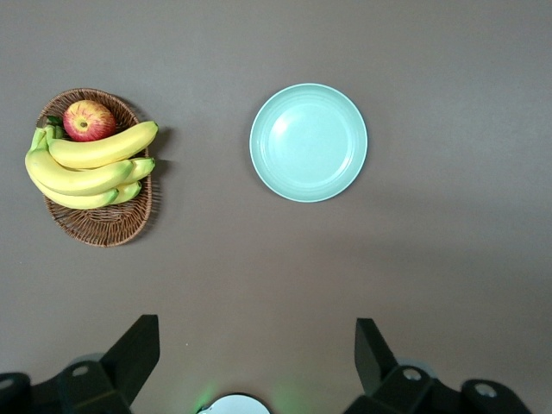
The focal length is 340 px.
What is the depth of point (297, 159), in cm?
59.0
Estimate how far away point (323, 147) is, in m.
0.58
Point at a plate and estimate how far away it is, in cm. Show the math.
Position in the image: (309, 135)
Edges: (308, 84), (308, 202)
Apparent span = 202 - 84 = 118 px
Physical span: about 19.8 cm
Depth = focal length * physical span / apparent span = 340 * 19.8 / 118 = 57.1 cm
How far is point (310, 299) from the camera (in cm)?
65.0
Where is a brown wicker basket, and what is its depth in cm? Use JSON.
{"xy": [108, 226], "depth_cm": 63.1}
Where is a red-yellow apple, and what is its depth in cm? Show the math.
Position in the image: (89, 121)
Edges: (89, 100), (89, 141)
Apparent span = 141 - 100 = 41 px
Physical span: about 6.4 cm
Depth = focal length * physical span / apparent span = 340 * 6.4 / 41 = 53.1 cm
